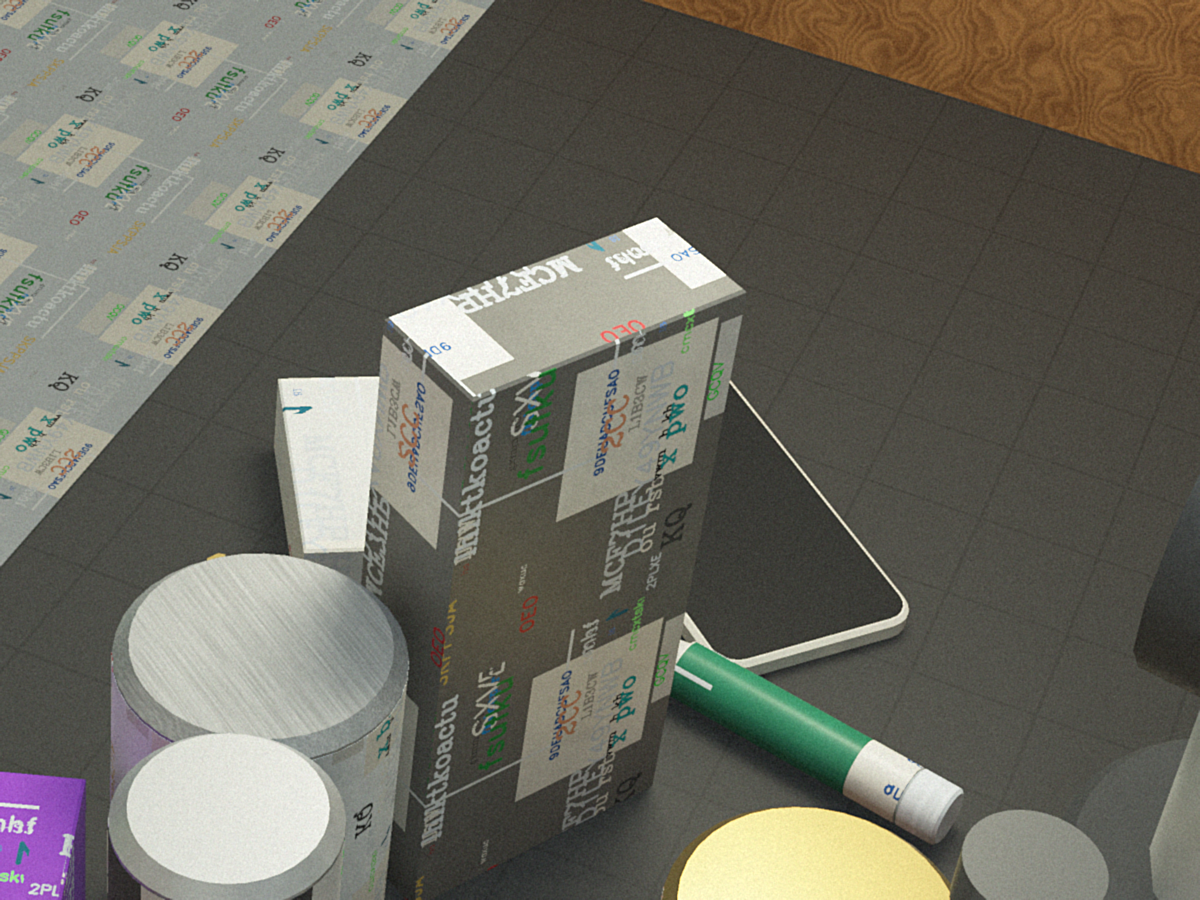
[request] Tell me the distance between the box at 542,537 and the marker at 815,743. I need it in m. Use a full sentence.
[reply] distance from the box at 542,537 to the marker at 815,743 is roughly 0.15 m
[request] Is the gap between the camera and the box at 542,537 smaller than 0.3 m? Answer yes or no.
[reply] No
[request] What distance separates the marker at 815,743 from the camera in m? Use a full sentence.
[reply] As far as I can tell, the marker at 815,743 is 0.84 m from the camera.
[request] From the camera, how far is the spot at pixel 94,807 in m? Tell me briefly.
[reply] The depth at the spot at pixel 94,807 is 0.80 m.
